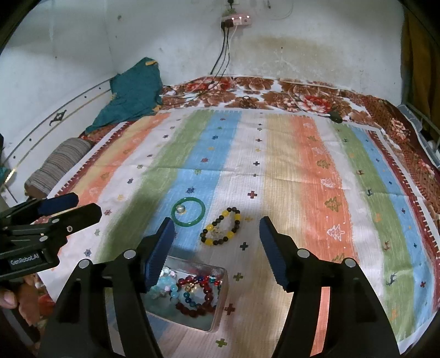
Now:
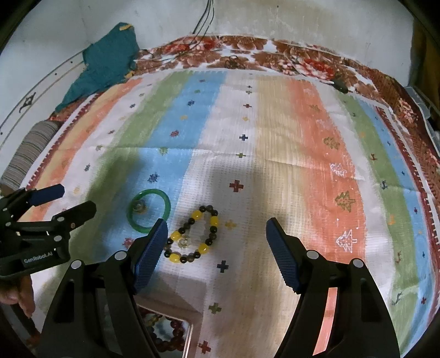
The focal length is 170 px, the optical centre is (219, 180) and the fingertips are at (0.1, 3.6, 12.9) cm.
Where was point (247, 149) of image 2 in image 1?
[259, 171]
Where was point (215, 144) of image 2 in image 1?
[236, 167]
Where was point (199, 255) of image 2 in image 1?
[227, 239]
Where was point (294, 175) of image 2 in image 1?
[293, 187]
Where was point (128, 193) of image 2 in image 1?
[171, 200]
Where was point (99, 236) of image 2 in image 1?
[146, 229]
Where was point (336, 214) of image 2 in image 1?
[326, 213]
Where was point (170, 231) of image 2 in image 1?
[205, 224]
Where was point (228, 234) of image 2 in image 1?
[247, 224]
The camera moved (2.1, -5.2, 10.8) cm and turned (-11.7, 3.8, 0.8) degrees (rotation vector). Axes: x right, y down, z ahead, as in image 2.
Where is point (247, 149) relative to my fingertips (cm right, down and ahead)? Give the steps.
Match in image 1: (259, 171)
Lens distortion: small
With the camera's turn undone = (259, 171) rotated by (11.7, -3.8, -0.8) degrees = (248, 135)
Disparity in y = 135 - 149 = -14 px
Pixels from centre = 135 - 180 = -45 px
Depth = (focal length * move down - pixels from centre * move ahead) / disparity = (170 * (-5.2) - (-45) * 10.8) / (-14) = (-884 - (-486)) / (-14) = -398 / (-14) = 28.4 cm
Right of the camera = (x - centre x) * depth / focal length = (247 - 219) * 28.4 / 170 = 4.7 cm
Down from the camera = (y - centre y) * depth / focal length = (149 - 180) * 28.4 / 170 = -5.2 cm
Offset = (right, down, depth) - fingertips = (4.7, -5.2, 28.4) - (0.1, 3.6, 12.9) = (4.6, -8.8, 15.5) cm
If I closed now, would that point be between the fingertips? no
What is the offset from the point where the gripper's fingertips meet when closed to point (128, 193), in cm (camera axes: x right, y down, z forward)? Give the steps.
Match in image 1: (171, 200)
Lens distortion: too large to triangulate
Depth by eye: about 25.9 cm
Right of the camera: about -15.5 cm
Down from the camera: about 2.3 cm
Offset = (right, down, depth) - fingertips = (-15.5, 2.3, 25.9) - (0.1, 3.6, 12.9) = (-15.6, -1.3, 13.0) cm
If I closed now, would that point be between the fingertips? no
